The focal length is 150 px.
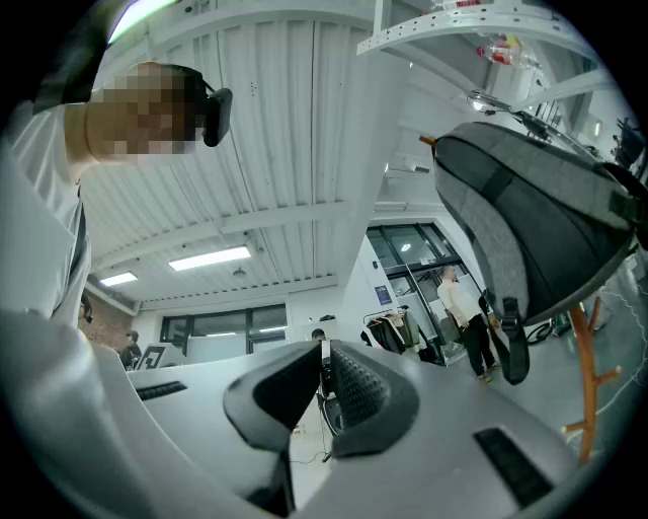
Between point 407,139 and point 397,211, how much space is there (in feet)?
7.988

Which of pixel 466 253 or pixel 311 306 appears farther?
pixel 466 253

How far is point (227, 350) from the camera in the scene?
2.792 meters

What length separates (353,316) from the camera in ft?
10.087

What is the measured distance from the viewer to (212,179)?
4.167 ft

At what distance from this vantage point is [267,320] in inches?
128.04

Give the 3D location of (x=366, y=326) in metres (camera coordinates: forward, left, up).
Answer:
(2.821, -0.803, -1.249)

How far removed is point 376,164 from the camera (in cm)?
133.9

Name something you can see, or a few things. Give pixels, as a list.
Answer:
- wooden coat rack (586, 379)
- grey backpack (527, 219)

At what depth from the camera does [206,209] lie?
1431mm

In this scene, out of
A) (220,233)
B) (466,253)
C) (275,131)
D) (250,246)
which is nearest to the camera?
(275,131)

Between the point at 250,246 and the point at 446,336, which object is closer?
the point at 250,246

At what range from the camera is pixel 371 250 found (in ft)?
13.352

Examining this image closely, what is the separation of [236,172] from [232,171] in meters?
0.043

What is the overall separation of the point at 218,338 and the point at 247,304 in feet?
3.601

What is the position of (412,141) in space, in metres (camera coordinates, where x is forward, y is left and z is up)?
(3.444, -2.584, 3.596)

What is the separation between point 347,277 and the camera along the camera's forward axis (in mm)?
3138

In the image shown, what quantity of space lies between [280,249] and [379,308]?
2.384 meters
